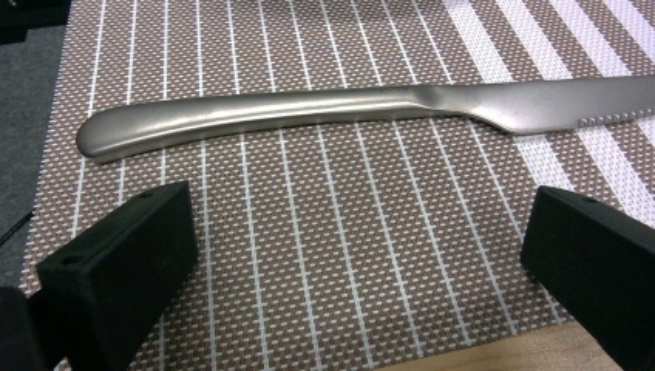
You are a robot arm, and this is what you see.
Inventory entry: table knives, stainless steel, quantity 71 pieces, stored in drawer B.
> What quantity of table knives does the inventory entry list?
71 pieces
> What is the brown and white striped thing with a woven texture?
It is a placemat.
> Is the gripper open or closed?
The gripper is open.
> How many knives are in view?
One knife.
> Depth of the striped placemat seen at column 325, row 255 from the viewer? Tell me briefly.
That's 3.8 inches.
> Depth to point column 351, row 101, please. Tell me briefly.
About 4.4 inches.
